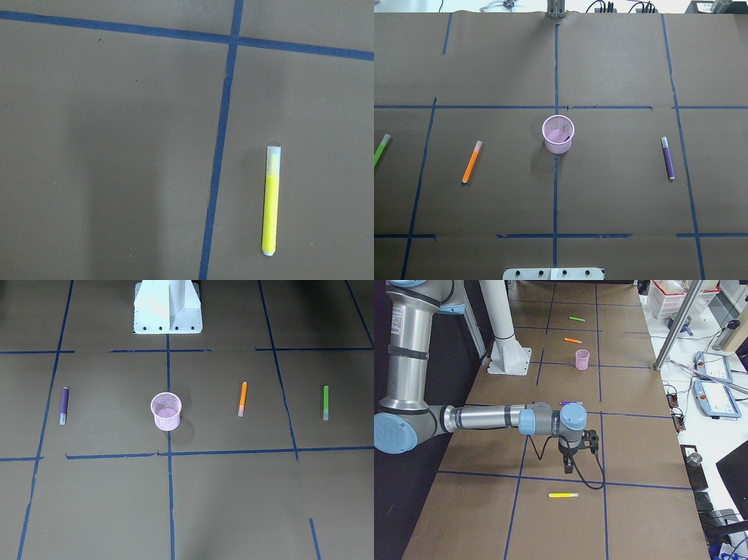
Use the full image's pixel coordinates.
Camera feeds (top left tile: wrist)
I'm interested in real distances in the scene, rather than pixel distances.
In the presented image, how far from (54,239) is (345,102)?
0.40 metres

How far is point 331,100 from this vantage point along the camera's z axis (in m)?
0.32

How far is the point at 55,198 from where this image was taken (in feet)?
1.11

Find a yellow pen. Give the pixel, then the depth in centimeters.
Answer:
[271,200], 32.9 centimeters

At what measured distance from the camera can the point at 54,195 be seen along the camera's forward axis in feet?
1.11

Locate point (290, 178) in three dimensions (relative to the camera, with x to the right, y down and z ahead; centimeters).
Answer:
(12.6, 4.8, 33.1)

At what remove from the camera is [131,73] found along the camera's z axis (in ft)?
1.07

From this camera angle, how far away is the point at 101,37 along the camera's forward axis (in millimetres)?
324

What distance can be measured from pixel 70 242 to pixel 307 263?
11.76 inches

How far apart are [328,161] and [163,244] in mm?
227

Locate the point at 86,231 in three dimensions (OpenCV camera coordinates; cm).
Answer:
(-12.8, 11.6, 34.0)

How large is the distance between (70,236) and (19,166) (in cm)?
10.8

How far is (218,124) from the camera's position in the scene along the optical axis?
328 millimetres

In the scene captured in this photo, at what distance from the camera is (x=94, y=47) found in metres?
0.33

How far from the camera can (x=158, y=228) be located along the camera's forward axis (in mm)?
338
